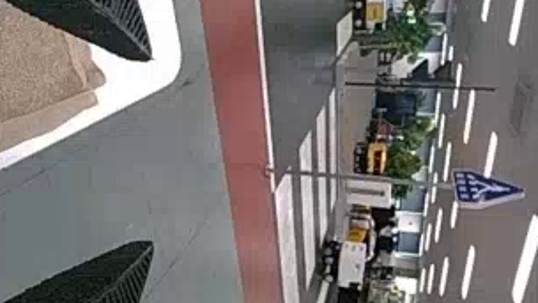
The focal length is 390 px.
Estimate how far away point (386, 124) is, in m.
13.52
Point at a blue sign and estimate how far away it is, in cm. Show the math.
Position in the image: (482, 190)
Opposite edges: (455, 189), (522, 189)
Apparent size = 522 - 455 = 67 px
Real size ~ 48.7 cm
Distance = focal length * real size / apparent size = 390 * 48.7 / 67 = 283.5 cm
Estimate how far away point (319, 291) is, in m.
6.51
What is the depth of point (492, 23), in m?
6.91
